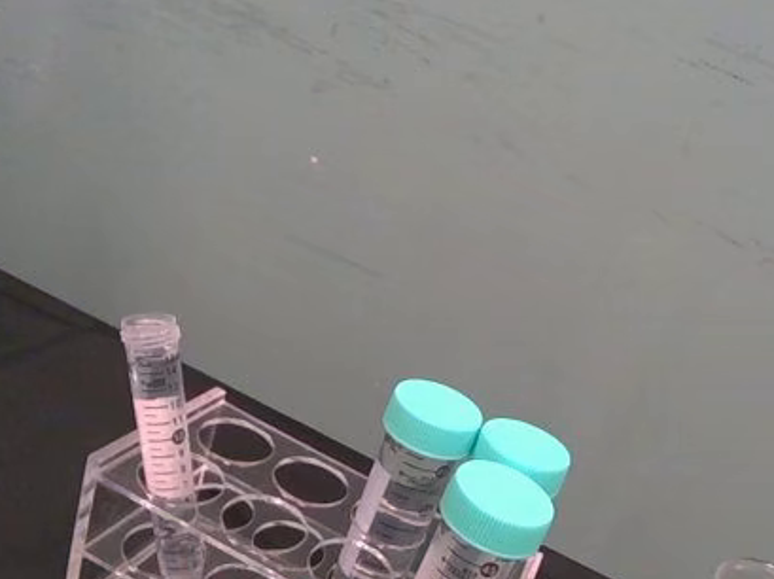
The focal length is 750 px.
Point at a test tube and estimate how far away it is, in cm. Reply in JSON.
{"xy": [150, 337], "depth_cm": 23.7}
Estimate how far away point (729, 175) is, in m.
0.644
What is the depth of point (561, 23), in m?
0.647
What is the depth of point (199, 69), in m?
0.761
